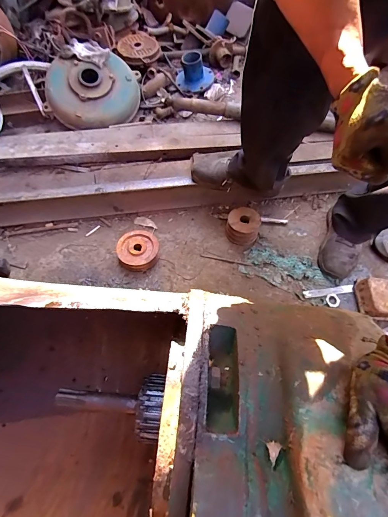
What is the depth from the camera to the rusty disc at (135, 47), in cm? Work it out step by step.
Opposite edges: (115, 47), (160, 47)
Real size parallel to the image plane ≈ 18.2 cm
Size in pixels = 160 - 115 = 45 px
Focal length ≈ 300 px
Depth = focal length * real size / size in pixels = 300 * 18.2 / 45 = 121.3 cm
